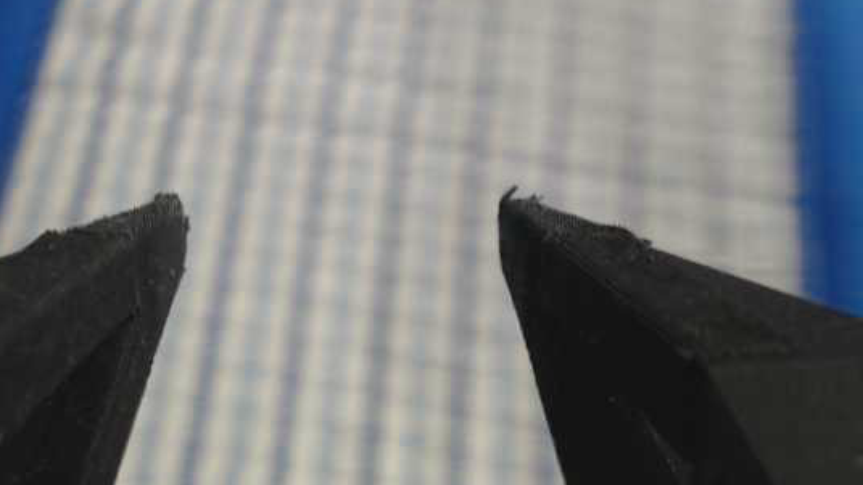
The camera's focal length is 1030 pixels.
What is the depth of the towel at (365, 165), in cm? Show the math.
Real size ≈ 26.3 cm
Edge pixels: (13, 165), (794, 165)
Size in pixels = 794 - 13 = 781 px
Distance = focal length · real size / size in pixels = 1030 · 26.3 / 781 = 34.7 cm
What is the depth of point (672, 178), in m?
0.34
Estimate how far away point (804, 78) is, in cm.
35.9
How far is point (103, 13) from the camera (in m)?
0.38
